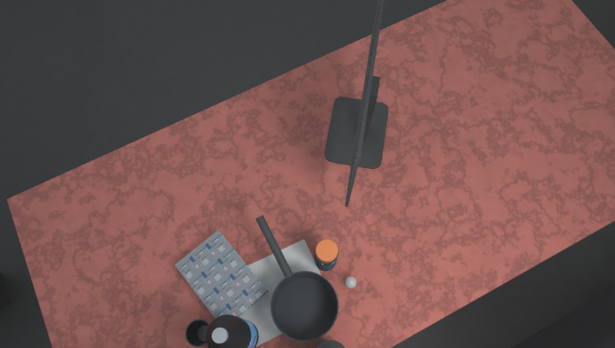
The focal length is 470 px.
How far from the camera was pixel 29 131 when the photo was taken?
2336 millimetres

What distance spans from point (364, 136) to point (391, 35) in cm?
39.8

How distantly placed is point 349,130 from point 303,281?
46.8 cm

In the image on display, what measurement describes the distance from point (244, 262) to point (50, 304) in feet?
1.748

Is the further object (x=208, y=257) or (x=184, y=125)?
(x=184, y=125)

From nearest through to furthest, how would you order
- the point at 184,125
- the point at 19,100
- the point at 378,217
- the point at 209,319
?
the point at 209,319
the point at 378,217
the point at 184,125
the point at 19,100

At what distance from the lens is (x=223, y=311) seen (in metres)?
1.219

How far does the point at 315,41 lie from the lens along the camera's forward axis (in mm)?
2493

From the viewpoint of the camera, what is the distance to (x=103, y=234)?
1322 mm

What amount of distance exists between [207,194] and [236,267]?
238 millimetres

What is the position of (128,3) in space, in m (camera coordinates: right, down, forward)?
(-0.991, -0.947, 2.594)

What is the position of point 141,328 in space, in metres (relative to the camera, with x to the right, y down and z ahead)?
(-0.437, 0.409, 1.235)

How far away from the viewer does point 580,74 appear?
1476 millimetres

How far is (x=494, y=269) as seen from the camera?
1.275 meters

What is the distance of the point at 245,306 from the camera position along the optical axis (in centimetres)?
122.3

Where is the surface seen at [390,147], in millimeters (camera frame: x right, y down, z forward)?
(249, -79, 1401)

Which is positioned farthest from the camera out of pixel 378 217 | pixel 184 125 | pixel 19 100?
pixel 19 100

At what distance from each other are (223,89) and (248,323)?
1545 mm

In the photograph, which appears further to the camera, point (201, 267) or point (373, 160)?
point (373, 160)

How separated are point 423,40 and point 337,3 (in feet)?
3.884

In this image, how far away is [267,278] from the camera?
127.5cm

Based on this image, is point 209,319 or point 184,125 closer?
point 209,319

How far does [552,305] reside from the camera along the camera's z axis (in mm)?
2020
